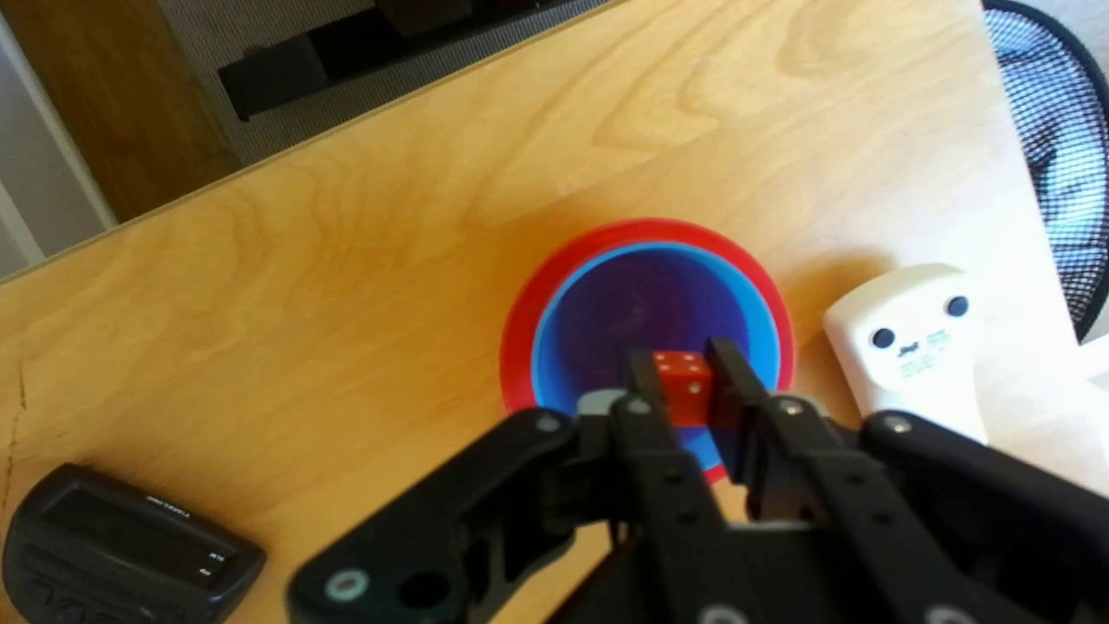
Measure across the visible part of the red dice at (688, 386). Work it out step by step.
Physical size: about 2.0 cm
Edge pixels: (679, 351), (698, 426)
Apparent size = sqrt((698 - 679)^2 + (426 - 351)^2) = 77 px
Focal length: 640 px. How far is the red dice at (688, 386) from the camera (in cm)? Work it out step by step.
Depth = focal length * physical size / apparent size = 640 * 2.0 / 77 = 16.6 cm
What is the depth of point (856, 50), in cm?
28.1
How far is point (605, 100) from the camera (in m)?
0.280
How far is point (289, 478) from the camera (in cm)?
30.7
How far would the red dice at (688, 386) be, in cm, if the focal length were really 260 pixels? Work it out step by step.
Depth = focal length * physical size / apparent size = 260 * 2.0 / 77 = 6.8 cm
